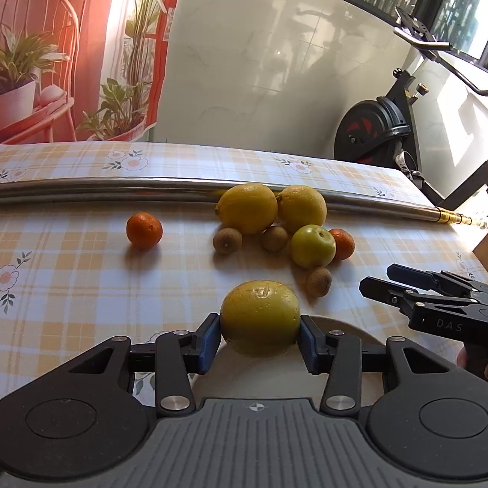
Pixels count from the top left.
Thinking about their actual sizes, which is smaller, the green apple seen at (311, 244) or the small brown fruit seen at (228, 239)? Answer: small brown fruit
which direction does the exercise bike seen at (376, 133) need to be dragged to reach the yellow fruit seen at (247, 207), right or left? Answer: left
In screen terms, is the exercise bike seen at (376, 133) up or down from the yellow fruit seen at (247, 207)? Answer: up
The yellow fruit seen at (247, 207) narrower than 13 cm? Write 1 for yes and 0 for no. Answer: 1
From the camera's view, does the exercise bike seen at (376, 133) sit to the right or to the left of the small brown fruit seen at (228, 239)? Answer: right
Could you check if the small brown fruit seen at (228, 239) is to the left or right of the green apple seen at (311, 244) in this image? Answer: left
relative to the exercise bike seen at (376, 133), is the small brown fruit seen at (228, 239) down or up in the photo Answer: down
